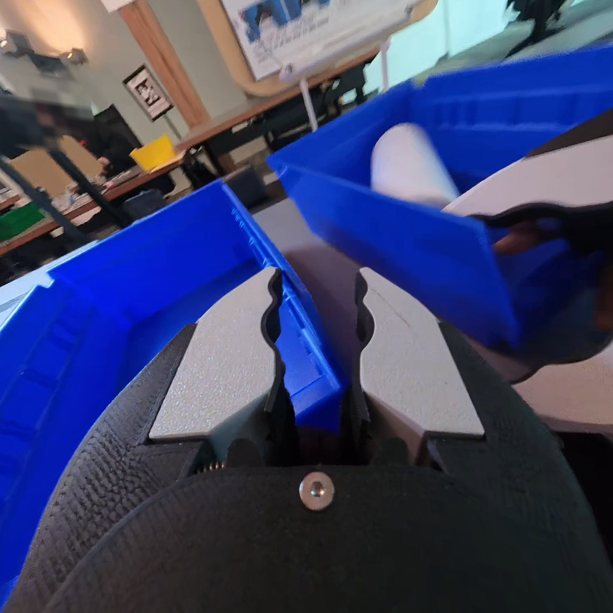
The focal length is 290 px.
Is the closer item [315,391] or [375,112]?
[315,391]

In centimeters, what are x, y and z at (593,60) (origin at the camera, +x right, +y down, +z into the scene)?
(19.7, -16.8, 17.8)

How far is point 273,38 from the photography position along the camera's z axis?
39.1 centimetres

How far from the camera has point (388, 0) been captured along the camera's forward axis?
38.4 centimetres

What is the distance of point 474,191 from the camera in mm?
132

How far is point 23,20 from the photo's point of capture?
3995mm

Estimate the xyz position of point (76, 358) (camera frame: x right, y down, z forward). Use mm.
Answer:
(-214, 47, 286)

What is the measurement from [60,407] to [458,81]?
0.462 meters

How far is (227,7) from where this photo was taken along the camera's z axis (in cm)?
37.4

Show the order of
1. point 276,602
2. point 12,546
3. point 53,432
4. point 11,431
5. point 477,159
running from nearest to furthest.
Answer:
point 276,602 < point 12,546 < point 11,431 < point 53,432 < point 477,159

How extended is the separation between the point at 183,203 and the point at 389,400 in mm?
332

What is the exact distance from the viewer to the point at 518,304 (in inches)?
5.78

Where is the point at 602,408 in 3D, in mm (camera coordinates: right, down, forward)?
(98, 33, 92)

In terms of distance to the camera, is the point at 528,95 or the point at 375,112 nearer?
the point at 528,95

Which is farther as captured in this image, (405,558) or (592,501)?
(592,501)

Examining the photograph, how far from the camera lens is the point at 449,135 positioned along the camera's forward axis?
30.2 centimetres

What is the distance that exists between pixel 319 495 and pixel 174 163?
5.804ft

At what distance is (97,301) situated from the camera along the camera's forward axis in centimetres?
35.3

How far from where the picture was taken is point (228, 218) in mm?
350

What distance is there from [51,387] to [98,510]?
257mm

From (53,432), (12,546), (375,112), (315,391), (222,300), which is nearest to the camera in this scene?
(222,300)

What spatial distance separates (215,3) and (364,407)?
0.544 metres
